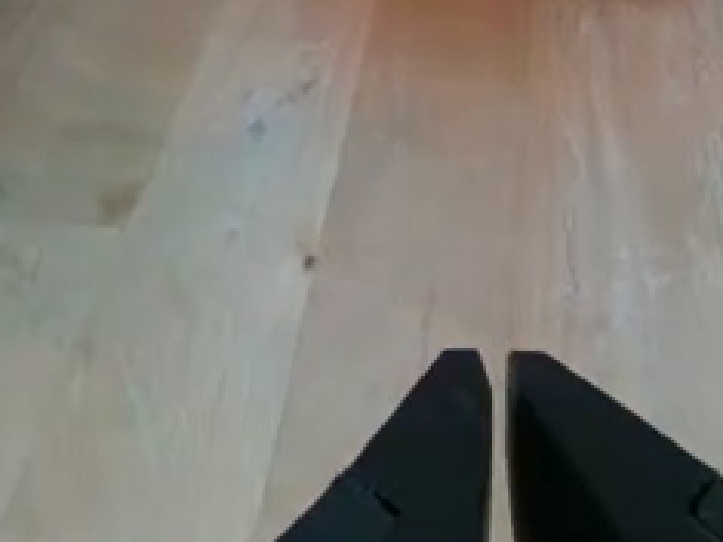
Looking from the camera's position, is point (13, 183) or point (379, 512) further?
point (13, 183)

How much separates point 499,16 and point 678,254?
10.6 centimetres

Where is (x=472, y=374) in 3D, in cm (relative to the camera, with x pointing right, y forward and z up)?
(1.1, 9.9, -1.0)

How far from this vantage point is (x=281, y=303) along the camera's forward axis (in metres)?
0.231

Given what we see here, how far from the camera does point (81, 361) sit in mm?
221

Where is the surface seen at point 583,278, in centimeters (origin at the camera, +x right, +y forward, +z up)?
(5.2, 23.4, -0.2)

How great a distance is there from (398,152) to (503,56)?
2.07 inches

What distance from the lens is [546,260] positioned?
0.784 ft

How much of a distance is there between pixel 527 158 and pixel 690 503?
7.84 inches

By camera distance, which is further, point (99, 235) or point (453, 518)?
point (99, 235)

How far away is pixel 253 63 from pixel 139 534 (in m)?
0.148

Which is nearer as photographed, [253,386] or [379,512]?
[379,512]

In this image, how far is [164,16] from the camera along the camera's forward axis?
0.308 metres

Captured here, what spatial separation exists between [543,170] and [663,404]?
0.244 feet

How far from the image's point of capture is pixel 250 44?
0.977 feet

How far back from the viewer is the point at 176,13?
30.8cm

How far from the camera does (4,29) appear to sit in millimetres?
304

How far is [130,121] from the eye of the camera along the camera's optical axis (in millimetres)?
274

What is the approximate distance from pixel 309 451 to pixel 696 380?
0.085 m

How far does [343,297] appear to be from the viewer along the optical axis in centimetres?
23.2

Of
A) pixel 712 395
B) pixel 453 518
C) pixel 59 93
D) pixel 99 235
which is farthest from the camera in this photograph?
pixel 59 93

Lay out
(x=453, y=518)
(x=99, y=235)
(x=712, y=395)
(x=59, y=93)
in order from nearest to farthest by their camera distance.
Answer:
(x=453, y=518) < (x=712, y=395) < (x=99, y=235) < (x=59, y=93)

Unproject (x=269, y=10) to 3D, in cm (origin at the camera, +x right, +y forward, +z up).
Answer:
(-2.9, 30.9, 8.2)
